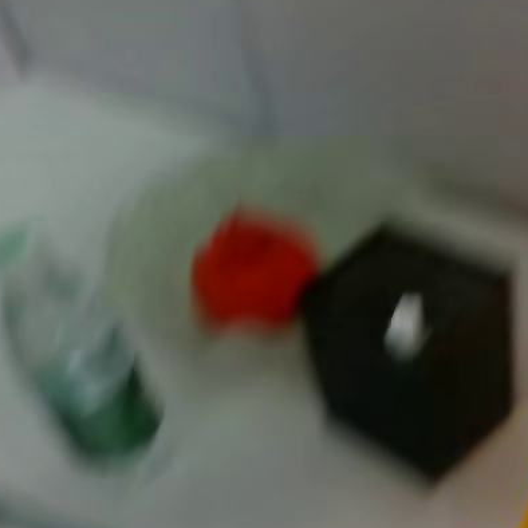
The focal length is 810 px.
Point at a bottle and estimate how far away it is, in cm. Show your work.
Pixel: (70, 349)
Endpoints: (24, 373), (114, 315)
Size in pixels = √((114 − 24)² + (373 − 315)²) = 107 px
Real size ≈ 5.4 cm
Distance = focal length × real size ÷ size in pixels = 810 × 5.4 ÷ 107 = 40.9 cm
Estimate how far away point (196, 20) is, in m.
0.671
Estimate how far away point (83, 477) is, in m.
0.491
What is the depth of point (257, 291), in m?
0.511
